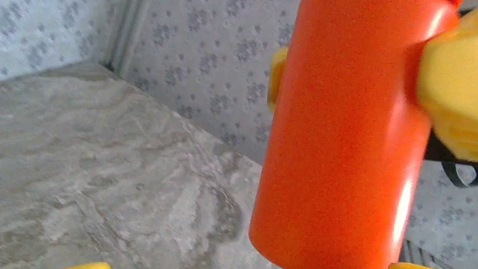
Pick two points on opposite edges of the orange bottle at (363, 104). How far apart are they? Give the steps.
True span ≈ 4.7 cm
Edges: (281, 83), (430, 122)
Span in pixels = √((430 - 281)² + (122 - 83)²) = 154 px
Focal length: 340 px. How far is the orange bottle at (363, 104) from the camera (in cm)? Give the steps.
Depth = focal length × true span / span in pixels = 340 × 4.7 / 154 = 10.4 cm
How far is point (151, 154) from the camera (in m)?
0.548
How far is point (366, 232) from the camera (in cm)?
10.0
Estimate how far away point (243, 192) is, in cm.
58.3
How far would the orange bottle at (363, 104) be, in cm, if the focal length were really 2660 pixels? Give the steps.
Depth = focal length × true span / span in pixels = 2660 × 4.7 / 154 = 81.2 cm
